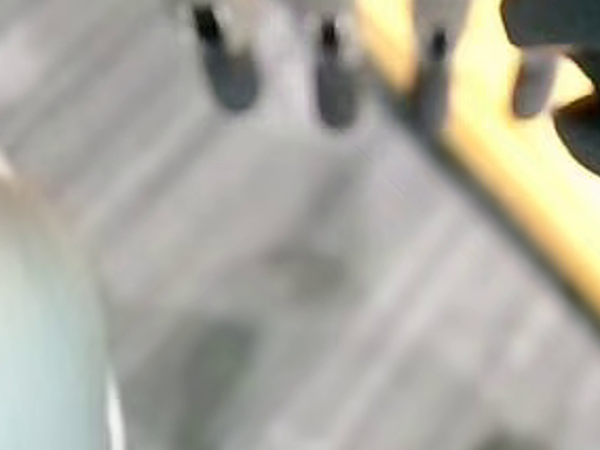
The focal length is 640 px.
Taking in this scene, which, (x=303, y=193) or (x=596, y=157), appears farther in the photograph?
(x=303, y=193)

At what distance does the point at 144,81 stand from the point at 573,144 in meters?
0.532

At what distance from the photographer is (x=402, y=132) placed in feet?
2.108

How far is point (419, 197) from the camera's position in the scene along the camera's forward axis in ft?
2.120

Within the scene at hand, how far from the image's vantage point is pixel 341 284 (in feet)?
2.037

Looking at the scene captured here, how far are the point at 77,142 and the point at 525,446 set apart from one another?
1.807 feet

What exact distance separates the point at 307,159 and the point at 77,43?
0.713ft

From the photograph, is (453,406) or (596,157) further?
(453,406)

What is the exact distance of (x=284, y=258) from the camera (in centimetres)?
60.5

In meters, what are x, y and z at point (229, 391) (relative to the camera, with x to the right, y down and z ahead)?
(-0.063, 0.153, 0.588)

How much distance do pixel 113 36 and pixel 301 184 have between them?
20.4 cm

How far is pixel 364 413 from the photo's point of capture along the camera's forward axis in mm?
627

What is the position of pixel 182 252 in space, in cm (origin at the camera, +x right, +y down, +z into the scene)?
(-10.2, 2.5, 57.8)

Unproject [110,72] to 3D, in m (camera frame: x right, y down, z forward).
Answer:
(-0.157, -0.127, 0.562)

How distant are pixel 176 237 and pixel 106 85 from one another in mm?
140

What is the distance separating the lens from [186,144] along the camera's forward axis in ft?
1.902

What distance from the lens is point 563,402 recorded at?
2.292ft

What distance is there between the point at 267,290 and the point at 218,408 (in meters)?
0.116

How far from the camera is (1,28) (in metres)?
0.538

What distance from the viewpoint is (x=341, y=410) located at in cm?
62.0

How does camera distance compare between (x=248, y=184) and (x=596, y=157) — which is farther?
(x=248, y=184)
